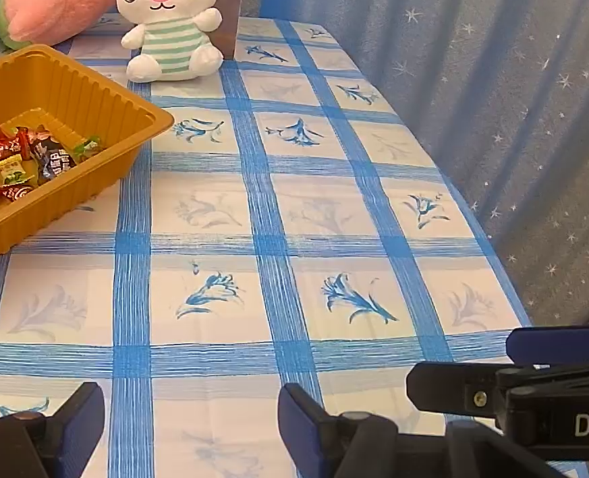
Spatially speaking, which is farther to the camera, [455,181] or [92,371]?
[455,181]

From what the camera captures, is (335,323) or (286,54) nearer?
(335,323)

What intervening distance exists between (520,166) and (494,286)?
0.71 meters

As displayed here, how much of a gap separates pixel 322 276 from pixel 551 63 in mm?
785

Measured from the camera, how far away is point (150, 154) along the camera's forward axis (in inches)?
18.97

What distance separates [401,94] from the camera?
93.1 cm

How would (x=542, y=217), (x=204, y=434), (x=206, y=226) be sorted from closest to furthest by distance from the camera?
(x=204, y=434) → (x=206, y=226) → (x=542, y=217)

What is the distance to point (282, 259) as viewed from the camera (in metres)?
0.42

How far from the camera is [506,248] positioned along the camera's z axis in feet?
4.12

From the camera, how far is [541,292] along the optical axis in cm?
130.7

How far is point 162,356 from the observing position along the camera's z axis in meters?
0.33

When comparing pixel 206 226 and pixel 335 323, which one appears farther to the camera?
pixel 206 226

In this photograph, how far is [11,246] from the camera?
1.173 ft

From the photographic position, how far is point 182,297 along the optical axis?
37.3 cm

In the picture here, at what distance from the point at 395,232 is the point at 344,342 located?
0.15 meters

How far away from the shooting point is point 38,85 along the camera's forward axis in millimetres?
475

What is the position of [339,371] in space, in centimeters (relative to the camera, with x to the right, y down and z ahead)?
(3.4, 9.5, 36.0)

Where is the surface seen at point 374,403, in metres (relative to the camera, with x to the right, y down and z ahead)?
(0.060, 0.116, 0.346)

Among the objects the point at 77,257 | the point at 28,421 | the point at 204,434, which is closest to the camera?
the point at 28,421

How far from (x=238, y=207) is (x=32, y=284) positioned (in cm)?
19.5

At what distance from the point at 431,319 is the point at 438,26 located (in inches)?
24.67

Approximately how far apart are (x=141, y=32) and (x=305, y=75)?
0.24 metres

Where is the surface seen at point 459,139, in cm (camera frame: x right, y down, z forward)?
(34.5, -20.4, 98.7)
